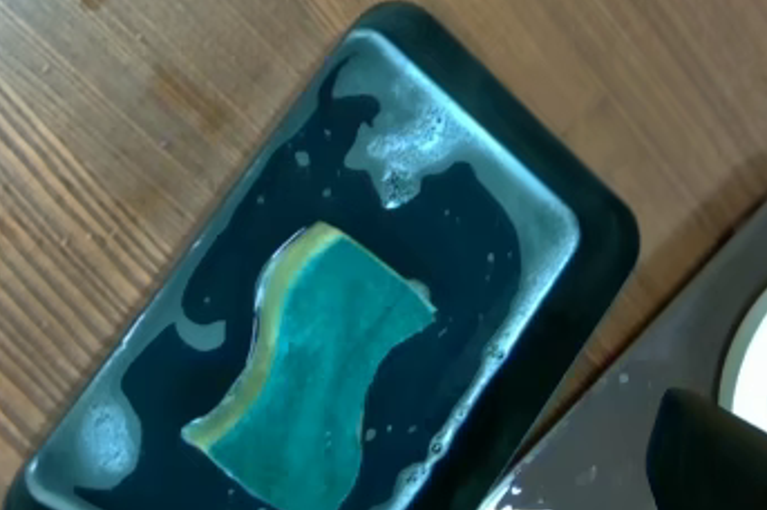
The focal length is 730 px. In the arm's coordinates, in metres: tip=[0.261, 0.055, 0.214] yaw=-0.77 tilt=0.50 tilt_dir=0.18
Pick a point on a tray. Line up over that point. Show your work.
Tray: at (405, 157)
Spot straight below the gripper: (124, 223)
Gap right in the picture ~ 0.132 m
Gap up in the picture ~ 0.029 m
Picture right, in the arm's axes = (cos(yaw), sin(yaw)) = (cos(-0.77), sin(-0.77)) = (0.718, -0.696)
Picture up, in the arm's axes = (-sin(yaw), cos(yaw)) = (0.696, 0.718)
Move = gap right * picture right + gap up * picture up = 0.132 * (0.718, -0.696) + 0.029 * (0.696, 0.718) = (0.115, -0.071) m
Goal = tip + move = (0.261, 0.055) + (0.115, -0.071) = (0.376, -0.016) m
Length of the move = sqrt(0.115**2 + (-0.071)**2) = 0.135 m
Lined up before moving (within 0.02 m)? 0.135 >= 0.02, so no
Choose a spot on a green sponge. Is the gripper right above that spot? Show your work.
Green sponge: at (341, 307)
Spot straight below the gripper: (124, 223)
Gap right in the picture ~ 0.098 m
Gap up in the picture ~ -0.041 m
Picture right, in the arm's axes = (cos(yaw), sin(yaw)) = (cos(-0.77), sin(-0.77)) = (0.718, -0.696)
Picture up, in the arm's axes = (-sin(yaw), cos(yaw)) = (0.696, 0.718)
Move = gap right * picture right + gap up * picture up = 0.098 * (0.718, -0.696) + (-0.041) * (0.696, 0.718) = (0.042, -0.098) m
Goal = tip + move = (0.261, 0.055) + (0.042, -0.098) = (0.303, -0.043) m
Length of the move = sqrt(0.042**2 + (-0.098)**2) = 0.107 m
Lined up (within 0.02 m)? 0.107 >= 0.02, so no
